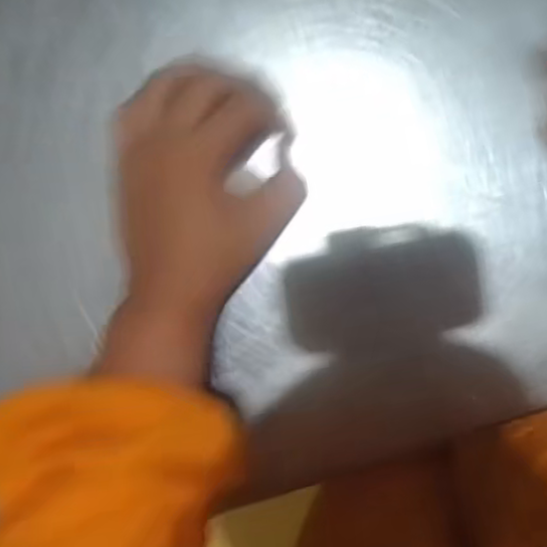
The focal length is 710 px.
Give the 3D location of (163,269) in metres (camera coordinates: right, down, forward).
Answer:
(-0.054, -0.002, 0.367)

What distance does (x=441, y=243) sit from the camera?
404 millimetres

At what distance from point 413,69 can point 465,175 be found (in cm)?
6.7

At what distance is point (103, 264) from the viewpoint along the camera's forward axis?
0.429 m

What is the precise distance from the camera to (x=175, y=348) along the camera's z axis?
374 mm

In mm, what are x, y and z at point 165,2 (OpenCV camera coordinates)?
(-61, -155, 417)

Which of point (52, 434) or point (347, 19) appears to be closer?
point (52, 434)

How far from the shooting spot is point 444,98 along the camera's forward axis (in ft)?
1.311

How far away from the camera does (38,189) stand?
16.93 inches

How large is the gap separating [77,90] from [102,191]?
5.8 cm

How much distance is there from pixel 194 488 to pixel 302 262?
14.2cm

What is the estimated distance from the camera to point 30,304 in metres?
0.434

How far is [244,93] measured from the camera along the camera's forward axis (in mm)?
381

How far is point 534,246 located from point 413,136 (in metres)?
0.094

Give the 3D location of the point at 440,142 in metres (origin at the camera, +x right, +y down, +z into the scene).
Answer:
(0.096, -0.075, 0.401)

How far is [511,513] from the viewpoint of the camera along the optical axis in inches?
21.26

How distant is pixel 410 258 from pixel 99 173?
0.186 meters

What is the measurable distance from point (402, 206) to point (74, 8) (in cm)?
21.7

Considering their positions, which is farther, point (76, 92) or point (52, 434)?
point (76, 92)

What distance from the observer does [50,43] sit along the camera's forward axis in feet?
1.385

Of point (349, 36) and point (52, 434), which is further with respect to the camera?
point (349, 36)
